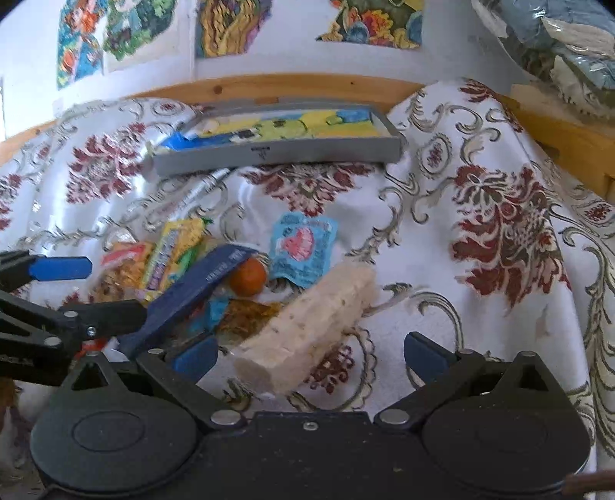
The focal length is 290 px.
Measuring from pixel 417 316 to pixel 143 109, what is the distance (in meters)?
0.57

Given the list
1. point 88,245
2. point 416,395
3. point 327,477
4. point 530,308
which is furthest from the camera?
point 88,245

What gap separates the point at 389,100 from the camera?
0.51 metres

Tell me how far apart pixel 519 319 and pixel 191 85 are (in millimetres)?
692

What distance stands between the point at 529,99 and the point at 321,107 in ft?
1.52

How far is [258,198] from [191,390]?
285 mm

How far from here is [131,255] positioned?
26.4cm

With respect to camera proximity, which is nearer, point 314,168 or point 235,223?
point 235,223

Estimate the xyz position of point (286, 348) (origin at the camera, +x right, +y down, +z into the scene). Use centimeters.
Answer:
(-1.3, 4.6, 15.1)

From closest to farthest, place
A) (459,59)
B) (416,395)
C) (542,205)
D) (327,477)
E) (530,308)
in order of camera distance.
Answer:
(327,477), (416,395), (530,308), (542,205), (459,59)

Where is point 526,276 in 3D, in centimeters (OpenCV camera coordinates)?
(15.0, 0.8, 15.8)

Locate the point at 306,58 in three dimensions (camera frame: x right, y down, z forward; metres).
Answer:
(-0.011, -0.466, 0.529)

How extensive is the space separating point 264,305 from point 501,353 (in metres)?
0.18

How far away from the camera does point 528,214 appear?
18.2 centimetres

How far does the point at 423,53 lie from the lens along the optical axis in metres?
0.49

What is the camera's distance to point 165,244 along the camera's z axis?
26.2 cm

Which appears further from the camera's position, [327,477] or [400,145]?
[400,145]

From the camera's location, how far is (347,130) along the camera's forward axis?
47.0 centimetres

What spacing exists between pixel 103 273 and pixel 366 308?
257 millimetres

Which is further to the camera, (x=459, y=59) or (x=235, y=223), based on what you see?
(x=459, y=59)

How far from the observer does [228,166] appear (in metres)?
0.36

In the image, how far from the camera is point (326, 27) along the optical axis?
1.581 feet

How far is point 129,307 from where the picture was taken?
5.16 inches
